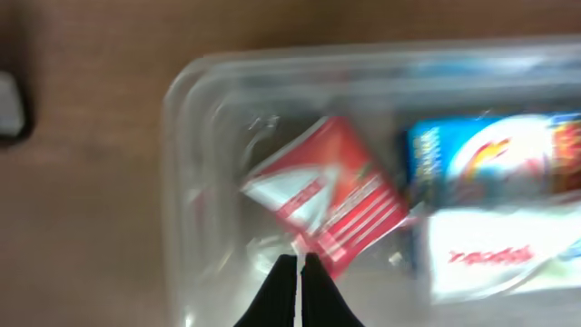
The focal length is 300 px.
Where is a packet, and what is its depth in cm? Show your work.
Position in the image: (320, 183)
Edges: (286, 145), (368, 246)
Size in pixels = sqrt((368 - 286)^2 + (246 - 145)^2) = 130 px
Actual size ≈ 7.4 cm
Depth = focal length * actual size / size in pixels = 300 * 7.4 / 130 = 17.1 cm
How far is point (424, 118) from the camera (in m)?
0.215
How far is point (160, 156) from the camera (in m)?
0.202
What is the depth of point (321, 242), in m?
0.164
